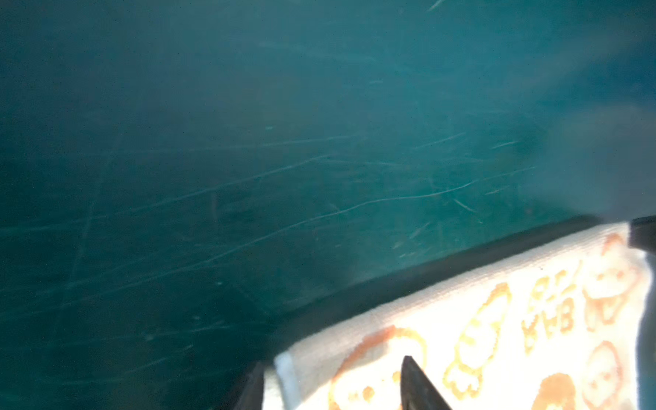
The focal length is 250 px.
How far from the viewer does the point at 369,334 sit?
0.107m

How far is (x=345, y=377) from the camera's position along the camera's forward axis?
0.103 m

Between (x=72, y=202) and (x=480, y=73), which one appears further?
(x=480, y=73)

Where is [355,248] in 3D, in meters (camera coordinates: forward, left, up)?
(0.110, -0.012, -0.018)

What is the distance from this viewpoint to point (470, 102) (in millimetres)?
128

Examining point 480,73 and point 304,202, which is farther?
point 480,73

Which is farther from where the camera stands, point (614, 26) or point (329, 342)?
point (614, 26)

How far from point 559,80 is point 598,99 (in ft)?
0.140

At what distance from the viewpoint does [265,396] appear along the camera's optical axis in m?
0.093

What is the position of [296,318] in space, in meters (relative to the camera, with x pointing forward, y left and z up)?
(0.102, 0.013, -0.044)

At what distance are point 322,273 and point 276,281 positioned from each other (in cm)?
1.9

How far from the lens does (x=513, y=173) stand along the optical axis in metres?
0.141

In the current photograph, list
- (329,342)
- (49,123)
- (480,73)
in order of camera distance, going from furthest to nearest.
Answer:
(480,73), (329,342), (49,123)

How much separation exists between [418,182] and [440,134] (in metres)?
0.026

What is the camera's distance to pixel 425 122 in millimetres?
119

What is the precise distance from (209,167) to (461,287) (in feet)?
0.426

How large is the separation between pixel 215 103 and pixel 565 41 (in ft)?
0.676

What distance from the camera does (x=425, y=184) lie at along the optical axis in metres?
0.121

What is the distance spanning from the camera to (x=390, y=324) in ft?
0.362

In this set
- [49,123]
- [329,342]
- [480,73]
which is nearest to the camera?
[49,123]

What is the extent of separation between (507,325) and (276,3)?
191 millimetres

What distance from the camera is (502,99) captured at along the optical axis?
136mm

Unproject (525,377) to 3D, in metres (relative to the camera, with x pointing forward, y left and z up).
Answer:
(0.150, -0.124, -0.101)
